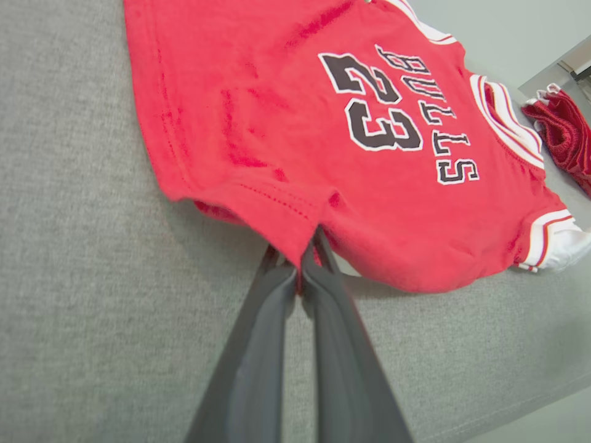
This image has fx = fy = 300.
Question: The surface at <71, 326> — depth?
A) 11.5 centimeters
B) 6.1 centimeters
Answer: A

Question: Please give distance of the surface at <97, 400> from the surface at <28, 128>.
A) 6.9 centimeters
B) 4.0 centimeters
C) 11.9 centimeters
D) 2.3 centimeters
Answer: C

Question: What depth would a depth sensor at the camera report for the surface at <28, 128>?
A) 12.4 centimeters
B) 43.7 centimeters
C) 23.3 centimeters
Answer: A

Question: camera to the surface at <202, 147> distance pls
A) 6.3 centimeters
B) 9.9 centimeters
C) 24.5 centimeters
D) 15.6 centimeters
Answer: D

